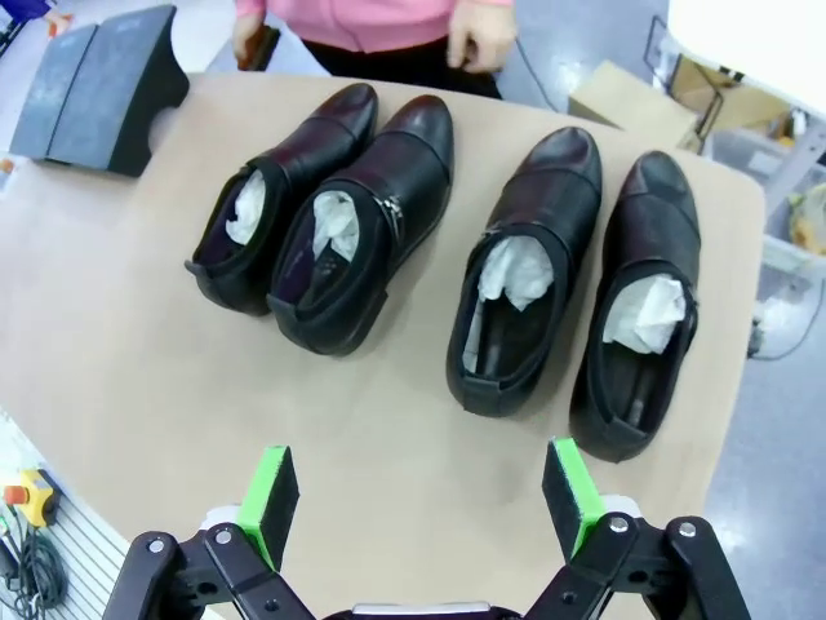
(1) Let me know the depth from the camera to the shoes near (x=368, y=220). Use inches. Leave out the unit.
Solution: 14
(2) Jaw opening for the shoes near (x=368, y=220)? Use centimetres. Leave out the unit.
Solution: 10
